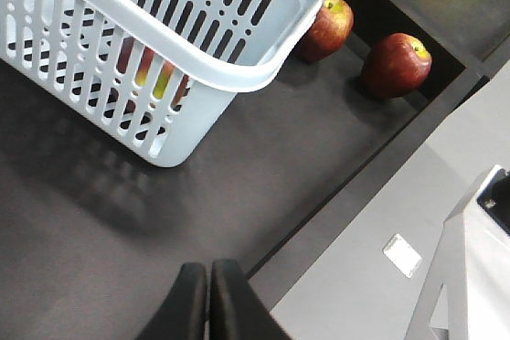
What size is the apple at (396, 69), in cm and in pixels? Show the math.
Real size ≈ 7.5 cm
Endpoints: (377, 44), (413, 90)
Apparent size = √((413 − 377)² + (90 − 44)²) = 58 px
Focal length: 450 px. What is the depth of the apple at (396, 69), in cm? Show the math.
Distance from the camera = focal length × real size / apparent size = 450 × 7.5 / 58 = 58.2 cm
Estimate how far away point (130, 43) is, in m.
0.333
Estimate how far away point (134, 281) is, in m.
0.342
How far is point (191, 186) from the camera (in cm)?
41.4
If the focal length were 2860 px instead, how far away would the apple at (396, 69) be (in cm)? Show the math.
Distance from the camera = focal length × real size / apparent size = 2860 × 7.5 / 58 = 369.8 cm
